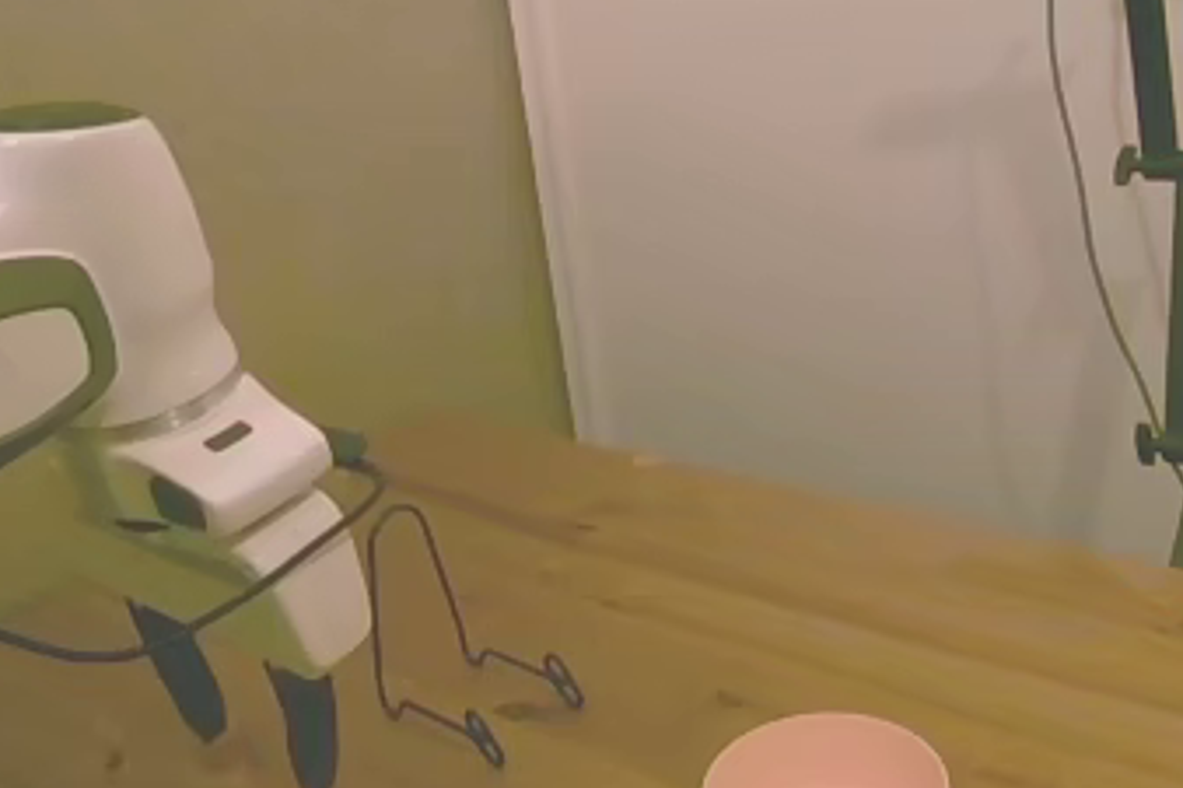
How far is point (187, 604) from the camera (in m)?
0.65
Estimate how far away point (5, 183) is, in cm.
54.0
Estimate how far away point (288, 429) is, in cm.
60.8
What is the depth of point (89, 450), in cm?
59.3
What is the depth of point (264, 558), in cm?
57.8
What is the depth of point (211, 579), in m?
0.62
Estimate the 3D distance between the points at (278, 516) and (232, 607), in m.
0.06
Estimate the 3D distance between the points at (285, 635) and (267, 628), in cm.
1.3
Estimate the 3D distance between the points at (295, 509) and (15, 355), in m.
0.14
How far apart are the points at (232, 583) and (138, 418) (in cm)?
8.7
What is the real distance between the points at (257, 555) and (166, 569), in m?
0.10
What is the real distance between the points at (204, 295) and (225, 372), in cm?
3.7
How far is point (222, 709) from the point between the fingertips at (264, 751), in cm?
4.1
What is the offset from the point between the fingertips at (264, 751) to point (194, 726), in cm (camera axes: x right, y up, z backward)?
-4.0, 0.8, -1.4
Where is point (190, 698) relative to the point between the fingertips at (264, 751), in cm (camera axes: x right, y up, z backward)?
-4.1, 2.4, -0.9
